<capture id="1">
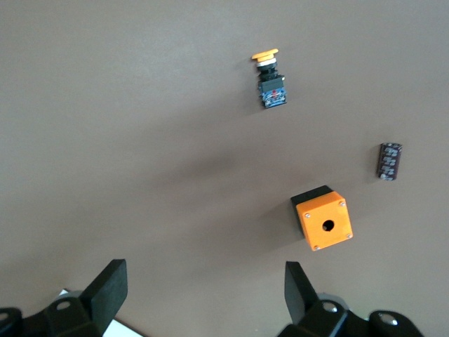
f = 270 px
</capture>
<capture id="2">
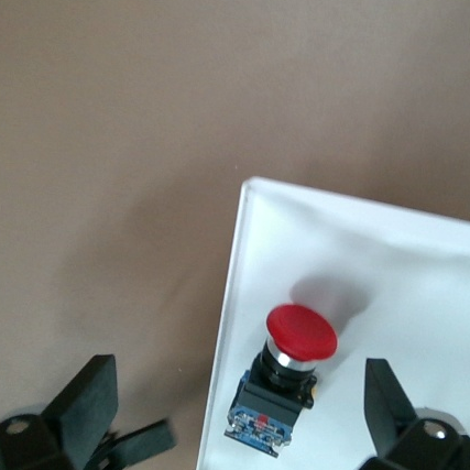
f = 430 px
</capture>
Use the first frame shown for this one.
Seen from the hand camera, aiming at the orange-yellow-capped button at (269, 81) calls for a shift up.
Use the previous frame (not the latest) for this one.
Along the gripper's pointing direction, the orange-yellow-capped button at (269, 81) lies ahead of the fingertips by 0.254 meters.
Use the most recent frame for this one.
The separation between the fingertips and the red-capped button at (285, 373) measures 0.074 meters.
